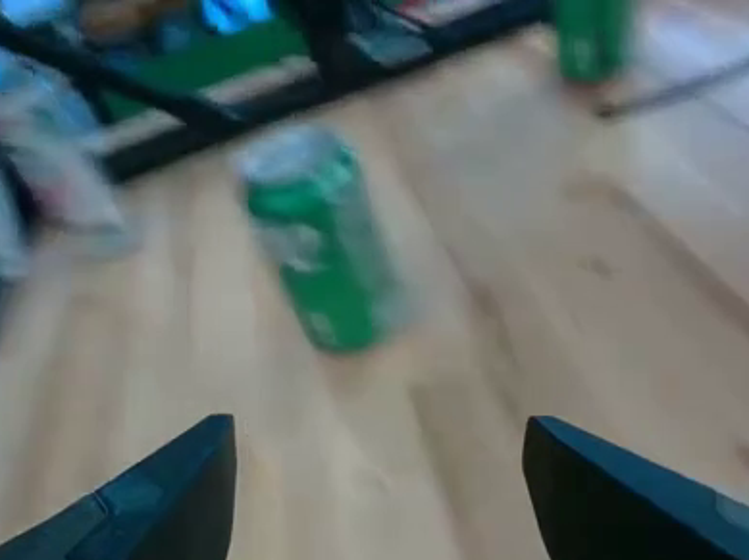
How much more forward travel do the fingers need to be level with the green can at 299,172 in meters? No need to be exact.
0.21
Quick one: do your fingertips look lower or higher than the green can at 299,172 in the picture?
lower
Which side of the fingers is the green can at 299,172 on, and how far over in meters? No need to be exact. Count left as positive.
0.03
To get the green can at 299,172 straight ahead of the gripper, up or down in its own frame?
up
